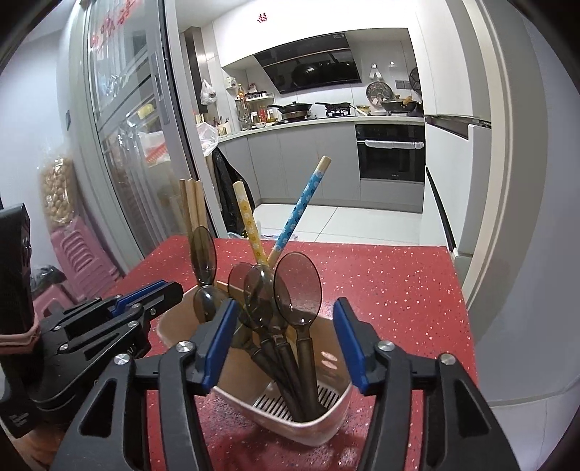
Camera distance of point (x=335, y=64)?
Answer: Around 156.7 centimetres.
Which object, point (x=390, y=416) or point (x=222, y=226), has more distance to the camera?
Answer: Probably point (x=222, y=226).
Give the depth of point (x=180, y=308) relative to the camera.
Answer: Maybe 18.2 centimetres.
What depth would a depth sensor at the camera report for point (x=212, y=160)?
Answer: Somewhere near 85.4 centimetres.
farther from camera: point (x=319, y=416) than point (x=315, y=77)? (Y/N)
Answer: N
